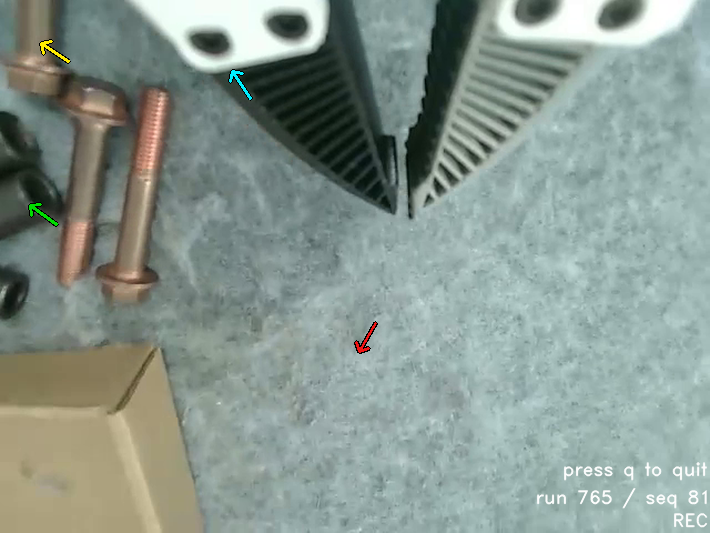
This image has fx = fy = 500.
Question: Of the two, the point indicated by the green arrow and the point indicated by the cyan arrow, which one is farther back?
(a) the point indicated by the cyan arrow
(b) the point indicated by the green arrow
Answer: (b) the point indicated by the green arrow

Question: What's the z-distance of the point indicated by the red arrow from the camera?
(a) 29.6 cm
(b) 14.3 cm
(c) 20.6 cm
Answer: (c) 20.6 cm

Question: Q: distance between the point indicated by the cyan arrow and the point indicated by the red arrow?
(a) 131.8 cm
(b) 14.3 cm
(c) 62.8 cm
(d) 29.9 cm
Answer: (b) 14.3 cm

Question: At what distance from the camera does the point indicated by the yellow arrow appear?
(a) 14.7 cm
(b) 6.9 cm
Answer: (a) 14.7 cm

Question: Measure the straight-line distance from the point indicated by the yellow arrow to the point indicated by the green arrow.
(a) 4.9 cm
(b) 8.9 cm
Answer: (a) 4.9 cm

